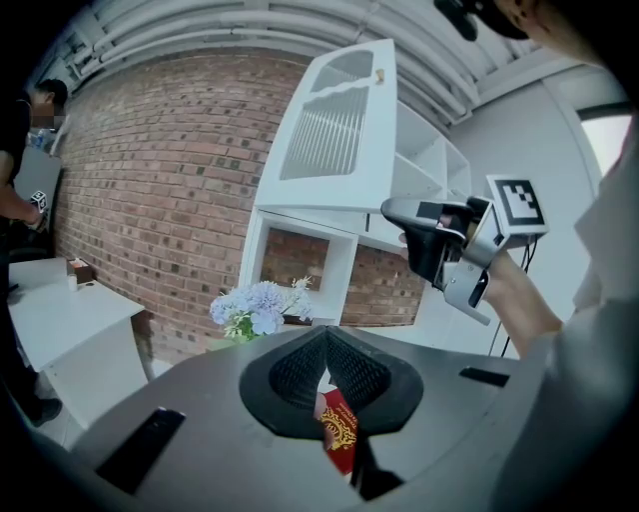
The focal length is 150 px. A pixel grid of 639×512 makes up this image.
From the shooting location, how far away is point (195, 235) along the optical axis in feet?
1.82

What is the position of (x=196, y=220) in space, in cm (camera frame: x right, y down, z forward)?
(-55.8, -15.2, 55.0)

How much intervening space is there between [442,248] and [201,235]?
803 millimetres

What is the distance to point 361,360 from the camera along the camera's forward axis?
70 mm

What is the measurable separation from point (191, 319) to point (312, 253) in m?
0.69

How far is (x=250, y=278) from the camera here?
356 millimetres

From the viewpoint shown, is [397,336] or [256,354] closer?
[256,354]

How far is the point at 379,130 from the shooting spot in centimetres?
19.7

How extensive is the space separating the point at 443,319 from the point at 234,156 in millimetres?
1381

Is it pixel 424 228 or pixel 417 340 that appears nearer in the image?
pixel 424 228

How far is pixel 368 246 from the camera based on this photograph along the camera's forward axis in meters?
0.78

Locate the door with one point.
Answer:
(339, 131)

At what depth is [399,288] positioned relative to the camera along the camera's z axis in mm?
866

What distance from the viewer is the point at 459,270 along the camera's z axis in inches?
4.93

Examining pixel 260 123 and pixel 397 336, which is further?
pixel 397 336

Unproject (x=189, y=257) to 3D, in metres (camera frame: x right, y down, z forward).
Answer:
(-0.598, 0.014, 0.553)

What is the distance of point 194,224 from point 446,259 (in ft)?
2.76

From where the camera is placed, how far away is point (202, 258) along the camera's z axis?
22.47 inches
